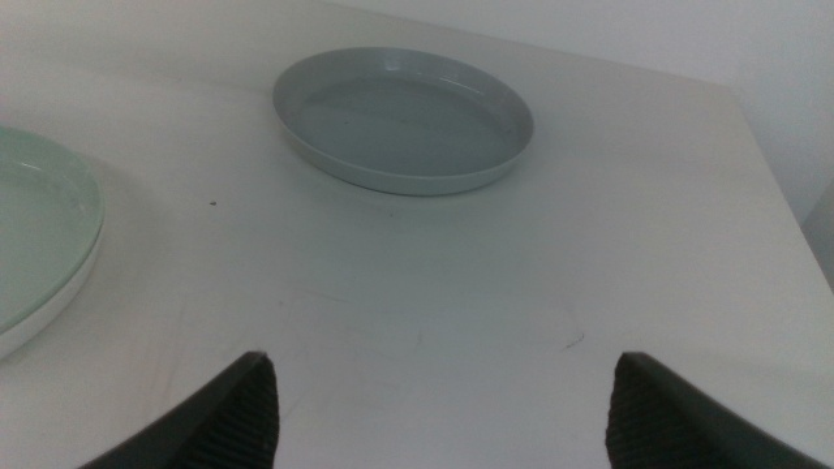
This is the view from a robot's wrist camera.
Input: Which side would I find the white bowl at (x=33, y=327) on relative to my fingers, left or right? Reply in plain English.
Output: Left, no doubt.
Input: How much more must the gripper move forward for its fingers to be level with the white bowl at (x=33, y=327)? Reply in plain English.
Output: 11.9 cm or so.
